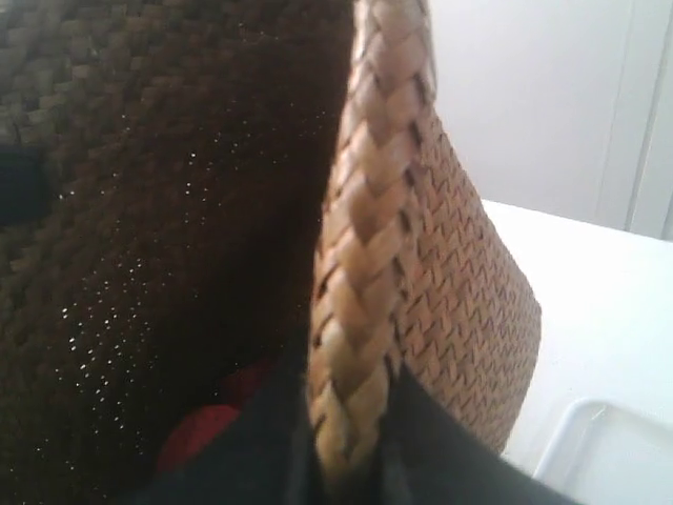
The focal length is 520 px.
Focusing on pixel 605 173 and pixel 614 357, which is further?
pixel 605 173

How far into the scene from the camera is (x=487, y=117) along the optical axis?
2.809 ft

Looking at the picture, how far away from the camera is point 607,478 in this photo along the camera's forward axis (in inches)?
15.74

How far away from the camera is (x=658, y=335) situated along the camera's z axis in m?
0.514

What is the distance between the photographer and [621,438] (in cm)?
42.6

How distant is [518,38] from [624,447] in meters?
0.569

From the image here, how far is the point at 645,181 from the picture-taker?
2.426 ft

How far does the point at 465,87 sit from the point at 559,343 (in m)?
0.488

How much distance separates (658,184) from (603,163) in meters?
0.077

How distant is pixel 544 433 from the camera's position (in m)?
0.435

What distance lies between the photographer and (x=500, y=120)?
844 millimetres

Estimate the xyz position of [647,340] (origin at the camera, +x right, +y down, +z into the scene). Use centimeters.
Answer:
(30.3, 10.7, 50.9)

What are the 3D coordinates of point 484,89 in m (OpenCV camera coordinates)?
(0.239, -0.225, 0.836)

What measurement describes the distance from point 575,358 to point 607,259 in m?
0.172

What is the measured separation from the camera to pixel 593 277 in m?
0.593

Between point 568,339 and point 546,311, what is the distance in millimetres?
41

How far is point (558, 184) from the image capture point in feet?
2.706

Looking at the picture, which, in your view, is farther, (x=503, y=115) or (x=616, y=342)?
(x=503, y=115)

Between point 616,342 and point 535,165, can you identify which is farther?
point 535,165

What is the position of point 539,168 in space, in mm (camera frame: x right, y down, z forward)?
(328, -99, 834)

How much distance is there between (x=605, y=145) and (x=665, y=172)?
84mm
